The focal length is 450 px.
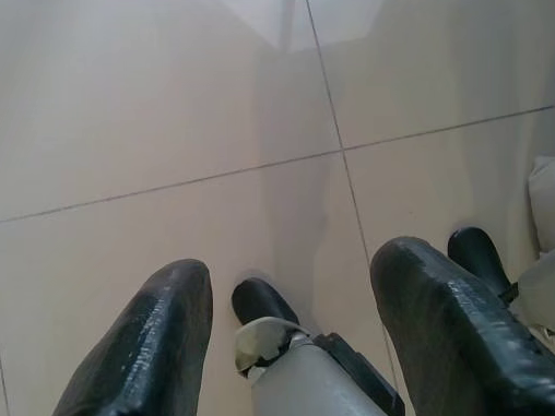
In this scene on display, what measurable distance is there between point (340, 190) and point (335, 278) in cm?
13.5

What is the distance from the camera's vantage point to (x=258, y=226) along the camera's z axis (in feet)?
2.22

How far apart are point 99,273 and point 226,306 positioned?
0.642ft

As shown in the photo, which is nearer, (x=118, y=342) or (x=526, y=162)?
(x=118, y=342)

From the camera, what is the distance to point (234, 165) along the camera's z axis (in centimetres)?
67.9

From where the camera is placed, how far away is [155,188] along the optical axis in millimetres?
669

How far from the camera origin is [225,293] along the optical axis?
66.5cm

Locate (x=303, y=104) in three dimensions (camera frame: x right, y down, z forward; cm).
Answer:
(3.9, -16.1, 69.9)

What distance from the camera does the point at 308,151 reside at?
689 mm

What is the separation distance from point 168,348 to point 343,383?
17.7 centimetres

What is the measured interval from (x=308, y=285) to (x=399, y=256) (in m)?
0.59

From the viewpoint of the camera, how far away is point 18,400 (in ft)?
2.04

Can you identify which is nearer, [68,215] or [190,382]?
[190,382]

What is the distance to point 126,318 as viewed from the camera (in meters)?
0.07

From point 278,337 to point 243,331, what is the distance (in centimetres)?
5.8

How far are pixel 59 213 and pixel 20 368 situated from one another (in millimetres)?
236

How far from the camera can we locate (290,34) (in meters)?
0.71

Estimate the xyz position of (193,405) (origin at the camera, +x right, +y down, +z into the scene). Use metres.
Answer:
(-0.016, 0.037, 0.081)

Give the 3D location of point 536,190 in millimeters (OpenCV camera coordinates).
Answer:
(405, -27, 714)

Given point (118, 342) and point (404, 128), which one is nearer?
point (118, 342)

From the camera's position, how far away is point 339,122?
699 mm
